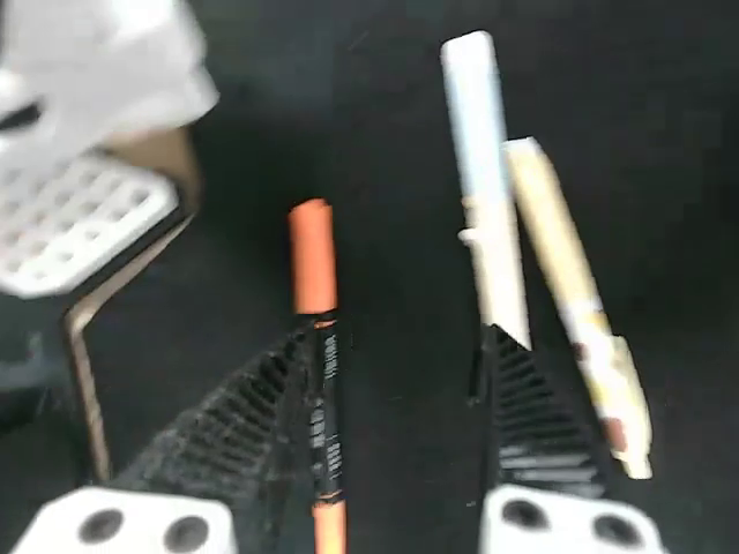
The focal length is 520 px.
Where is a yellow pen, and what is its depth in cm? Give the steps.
Location: (573, 299)
Opposite edges: (519, 140), (648, 476)
Apparent span = sqrt((648 - 519)^2 + (476 - 140)^2) = 360 px
Actual span ≈ 15.2 cm
Distance from the camera = focal length * actual span / apparent span = 520 * 15.2 / 360 = 22.0 cm
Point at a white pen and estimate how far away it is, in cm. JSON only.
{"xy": [479, 173], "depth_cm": 21.2}
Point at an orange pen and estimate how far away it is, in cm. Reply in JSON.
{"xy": [312, 259], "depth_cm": 19.6}
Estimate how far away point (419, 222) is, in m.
0.212
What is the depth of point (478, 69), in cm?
21.3
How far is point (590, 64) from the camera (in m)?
0.221
